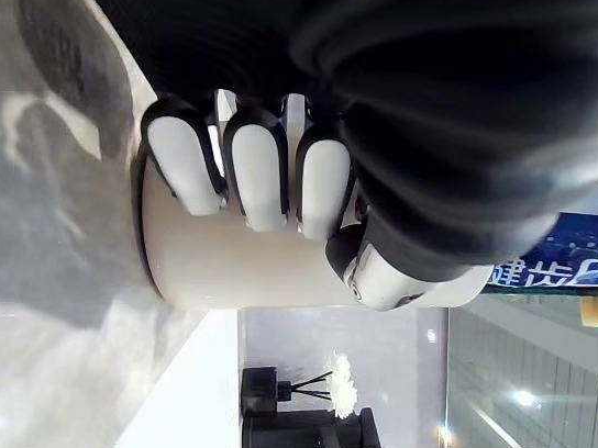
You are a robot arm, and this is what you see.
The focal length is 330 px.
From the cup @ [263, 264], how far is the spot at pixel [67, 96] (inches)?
3.4 in
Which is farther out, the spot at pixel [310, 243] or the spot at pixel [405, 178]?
the spot at pixel [310, 243]
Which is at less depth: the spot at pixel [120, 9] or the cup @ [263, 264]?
the spot at pixel [120, 9]
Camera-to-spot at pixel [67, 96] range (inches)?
3.8 in
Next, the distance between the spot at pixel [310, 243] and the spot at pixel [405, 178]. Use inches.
3.2 in
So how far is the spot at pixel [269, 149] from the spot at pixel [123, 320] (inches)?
3.7 in
